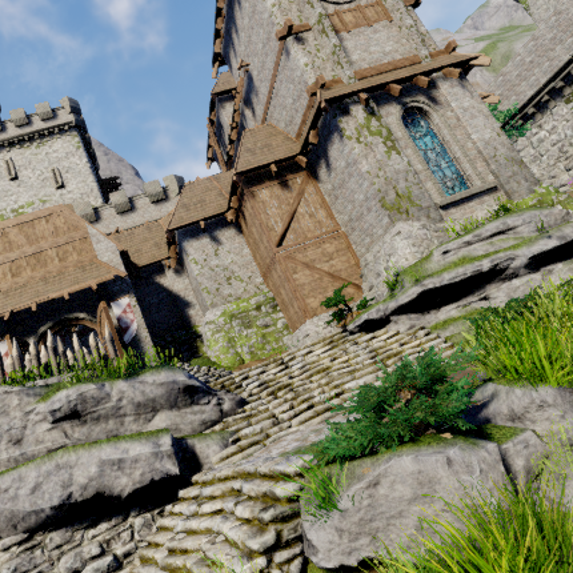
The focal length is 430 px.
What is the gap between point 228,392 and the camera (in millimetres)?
11249

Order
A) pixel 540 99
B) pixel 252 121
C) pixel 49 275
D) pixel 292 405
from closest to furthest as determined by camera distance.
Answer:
1. pixel 292 405
2. pixel 49 275
3. pixel 252 121
4. pixel 540 99

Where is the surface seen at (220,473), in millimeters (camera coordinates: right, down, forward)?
(-1277, 3557, 7910)

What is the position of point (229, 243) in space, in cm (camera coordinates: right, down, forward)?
(-274, -201, 1987)

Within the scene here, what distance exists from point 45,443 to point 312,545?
6851 millimetres

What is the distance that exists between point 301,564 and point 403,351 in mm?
7816

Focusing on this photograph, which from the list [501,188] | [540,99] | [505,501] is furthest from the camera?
[540,99]

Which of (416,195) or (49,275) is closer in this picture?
(416,195)

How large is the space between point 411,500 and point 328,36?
1673 cm

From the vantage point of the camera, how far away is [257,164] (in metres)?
17.5

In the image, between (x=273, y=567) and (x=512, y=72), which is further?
(x=512, y=72)

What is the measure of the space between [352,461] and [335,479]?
280 mm

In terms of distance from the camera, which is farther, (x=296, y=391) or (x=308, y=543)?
(x=296, y=391)

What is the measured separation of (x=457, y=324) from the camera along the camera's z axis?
40.9 feet

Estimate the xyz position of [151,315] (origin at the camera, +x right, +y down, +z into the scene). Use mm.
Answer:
(-6918, 1469, 20921)

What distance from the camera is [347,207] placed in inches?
677

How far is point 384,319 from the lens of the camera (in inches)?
532

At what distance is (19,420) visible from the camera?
883 centimetres

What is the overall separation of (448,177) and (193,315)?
12.8 m

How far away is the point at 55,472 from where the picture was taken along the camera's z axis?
796 cm

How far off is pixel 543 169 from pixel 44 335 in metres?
29.2

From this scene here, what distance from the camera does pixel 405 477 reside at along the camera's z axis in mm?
4379

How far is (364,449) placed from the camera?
494 centimetres
